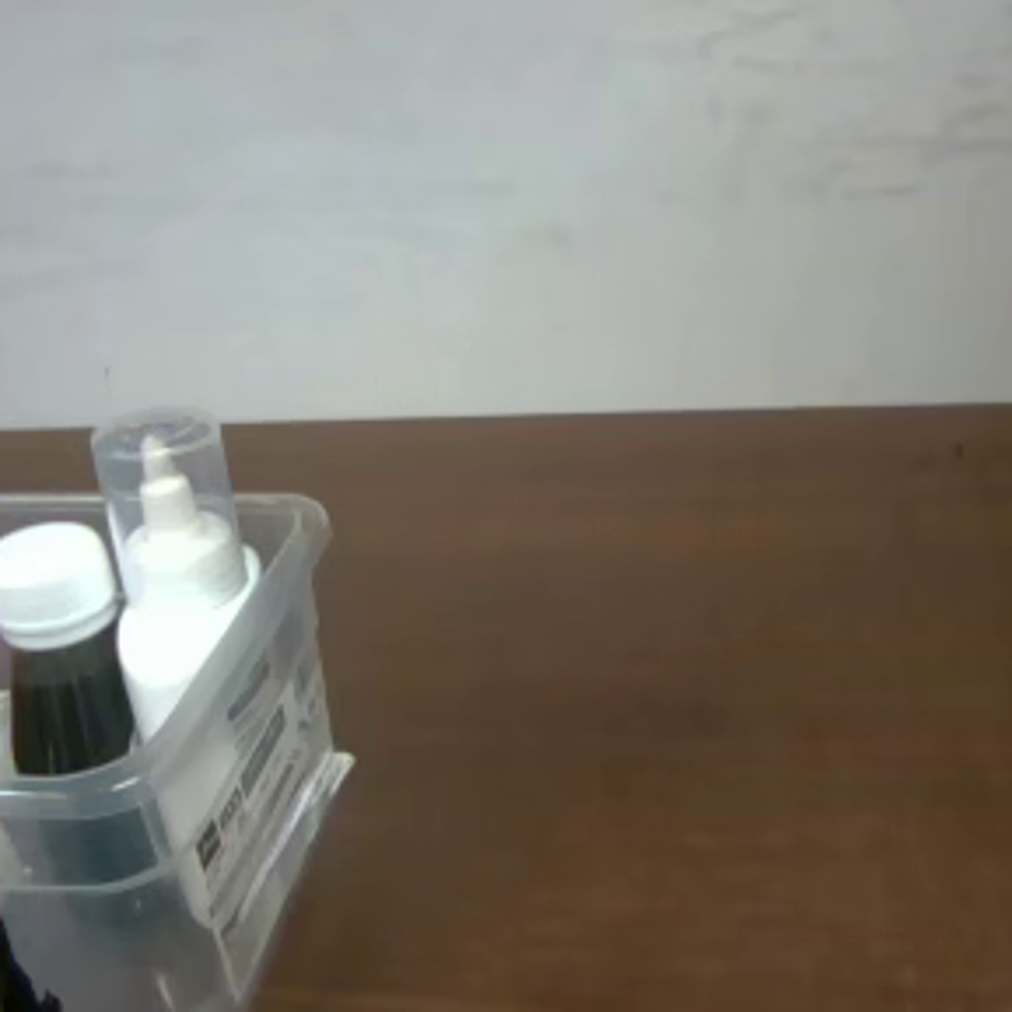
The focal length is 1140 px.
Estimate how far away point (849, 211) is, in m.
0.557
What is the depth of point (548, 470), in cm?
56.5
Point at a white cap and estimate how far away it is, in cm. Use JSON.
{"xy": [47, 565], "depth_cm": 27.4}
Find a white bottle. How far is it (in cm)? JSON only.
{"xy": [194, 569], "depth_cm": 27.6}
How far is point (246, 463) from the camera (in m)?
0.602
